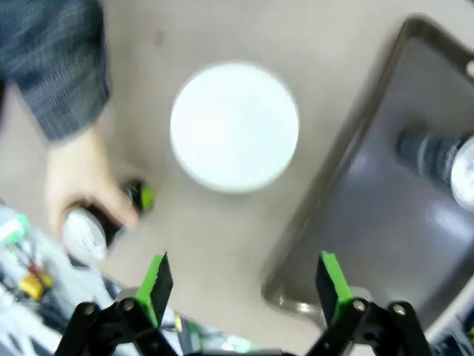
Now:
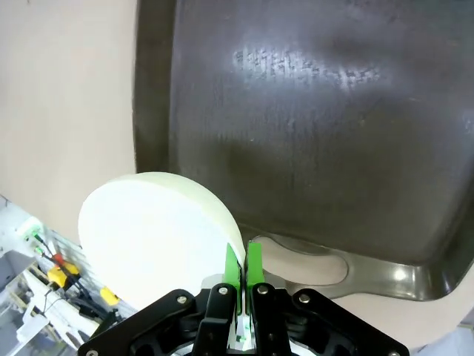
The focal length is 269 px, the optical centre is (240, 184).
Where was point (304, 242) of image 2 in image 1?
hidden
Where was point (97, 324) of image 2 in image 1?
[62, 337]
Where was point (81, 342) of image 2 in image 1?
[28, 346]
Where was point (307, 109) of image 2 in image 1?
[385, 250]
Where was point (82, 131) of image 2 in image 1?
[204, 210]
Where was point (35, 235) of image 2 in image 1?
[15, 242]
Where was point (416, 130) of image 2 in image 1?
[425, 266]
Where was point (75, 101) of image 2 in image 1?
[209, 184]
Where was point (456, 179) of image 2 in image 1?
[433, 288]
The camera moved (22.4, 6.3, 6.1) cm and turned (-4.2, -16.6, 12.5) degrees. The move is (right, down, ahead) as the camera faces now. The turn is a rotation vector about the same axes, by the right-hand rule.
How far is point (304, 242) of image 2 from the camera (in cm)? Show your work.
In image 1: hidden, so can't triangulate
Depth ~ 21.9 cm
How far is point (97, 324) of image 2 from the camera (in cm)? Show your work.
In image 1: (62, 337)
Lens distortion: too large to triangulate
Depth ~ 72.2 cm
